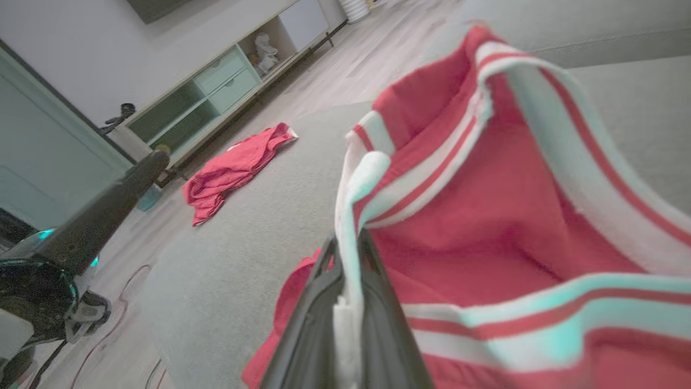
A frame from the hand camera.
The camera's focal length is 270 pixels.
<question>What's the depth of pixel (x=353, y=59) in this frame?</question>
<answer>About 202 centimeters</answer>
<question>Quick one: depth of pixel (x=575, y=222)?</question>
<answer>About 12 centimeters</answer>
<question>Of pixel (x=161, y=100) and pixel (x=278, y=29), which has the smaller depth?</question>
<answer>Pixel (x=161, y=100)</answer>
<question>Find the real distance, not the image one, between pixel (x=353, y=59) and pixel (x=161, y=100).</question>
<answer>About 140 centimeters</answer>
<question>How distant is the cabinet located at (x=226, y=86) from pixel (x=179, y=68)?</question>
<answer>About 42 centimeters</answer>
<question>Depth to the cabinet located at (x=226, y=86), please.</question>
<answer>About 197 centimeters</answer>
